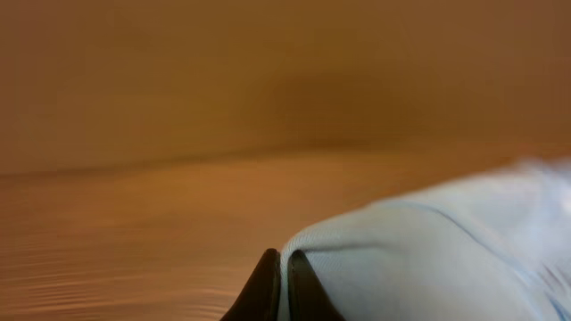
### Camera-to-spot at 181,19 range? In millimetres, please. Reply in plain English.
About 338 mm from the camera.

### Let me know the depth of the spot at 84,145. In millimetres, please. Reply in plain English.
The spot at 84,145 sits about 359 mm away.

### How far is the spot at 84,145 from the spot at 113,156? In millimetres, please. Reply in plain English.
roughly 39 mm

